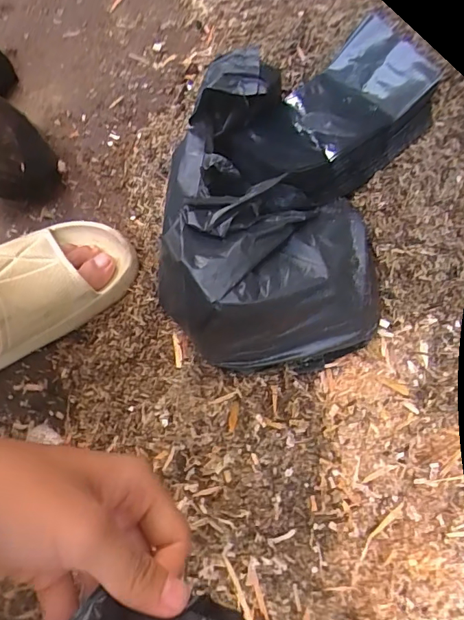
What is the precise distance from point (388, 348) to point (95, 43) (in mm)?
518

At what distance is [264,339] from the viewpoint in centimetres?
33.4

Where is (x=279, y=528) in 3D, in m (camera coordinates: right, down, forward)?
(0.038, 0.172, 0.364)

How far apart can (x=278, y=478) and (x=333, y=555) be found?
0.240 feet

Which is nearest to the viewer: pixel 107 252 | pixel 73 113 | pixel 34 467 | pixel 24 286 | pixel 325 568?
pixel 34 467

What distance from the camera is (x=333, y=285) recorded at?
32.2 cm

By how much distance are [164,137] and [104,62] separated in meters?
0.142

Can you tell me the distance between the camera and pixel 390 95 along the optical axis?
36.7 centimetres

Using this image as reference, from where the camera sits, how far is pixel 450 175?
0.376m

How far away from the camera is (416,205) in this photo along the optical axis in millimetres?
379

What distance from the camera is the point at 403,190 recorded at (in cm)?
38.0

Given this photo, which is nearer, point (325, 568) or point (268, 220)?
point (268, 220)

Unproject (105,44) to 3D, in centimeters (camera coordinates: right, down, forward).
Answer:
(-15.9, -33.3, 58.0)

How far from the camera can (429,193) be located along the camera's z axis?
1.241 feet

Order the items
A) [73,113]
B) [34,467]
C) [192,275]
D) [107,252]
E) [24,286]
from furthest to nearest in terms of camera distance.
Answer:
[73,113], [107,252], [24,286], [192,275], [34,467]

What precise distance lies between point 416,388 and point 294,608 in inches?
7.94

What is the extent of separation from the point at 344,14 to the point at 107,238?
0.983 feet

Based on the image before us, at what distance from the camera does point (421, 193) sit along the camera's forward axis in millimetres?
379

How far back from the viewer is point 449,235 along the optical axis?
0.375 metres

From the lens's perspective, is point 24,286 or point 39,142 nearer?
point 24,286

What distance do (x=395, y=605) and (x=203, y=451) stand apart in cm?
18.7

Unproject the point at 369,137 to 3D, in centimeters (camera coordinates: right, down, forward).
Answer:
(10.7, -13.4, 36.1)

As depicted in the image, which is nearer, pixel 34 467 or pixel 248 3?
pixel 34 467
